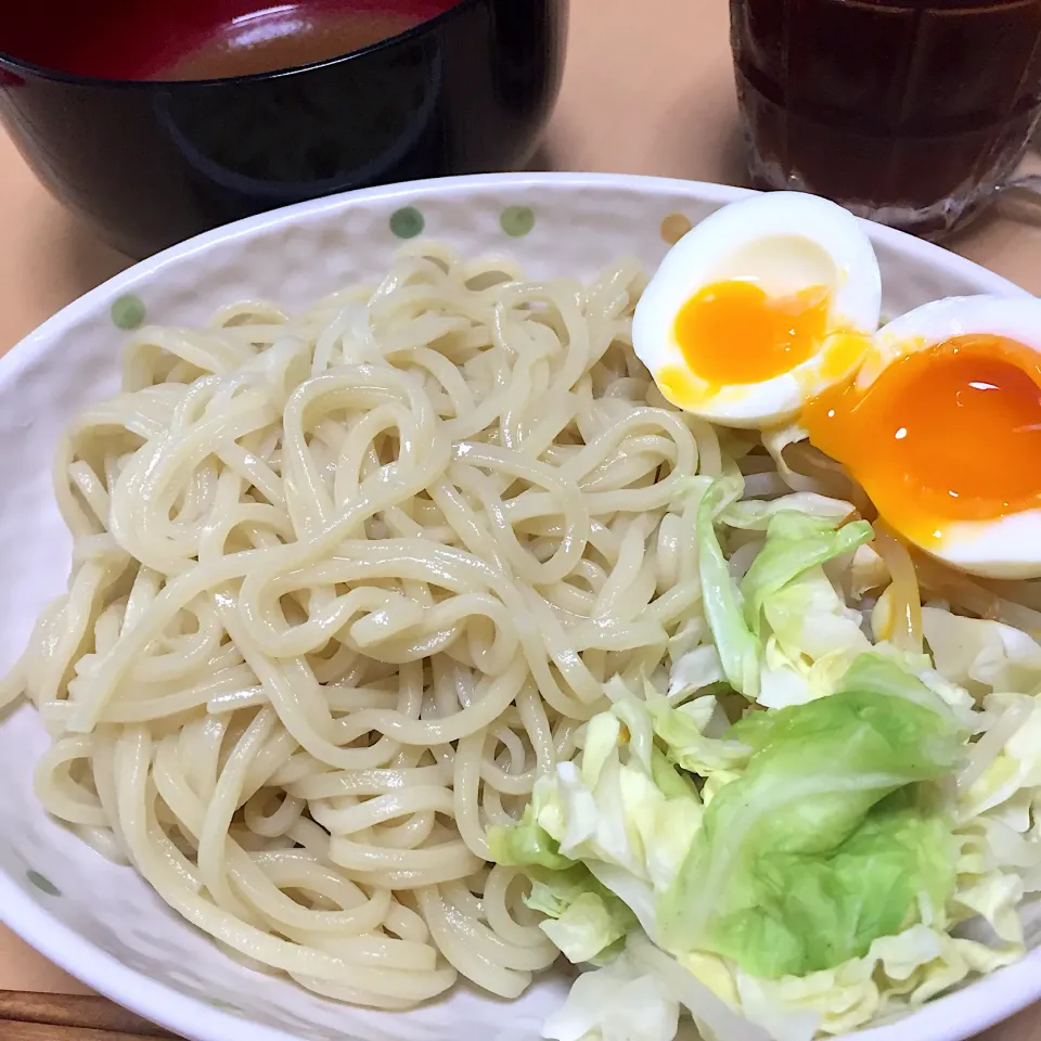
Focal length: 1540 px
closest between the green lettuce leaf at (821, 831) and the soft-boiled egg half at (760, 309): The green lettuce leaf
the soft-boiled egg half at (760, 309) ↔ the orange yolk at (749, 331) distance: 0.2 inches
the orange yolk at (749, 331) z-depth: 12.2 inches
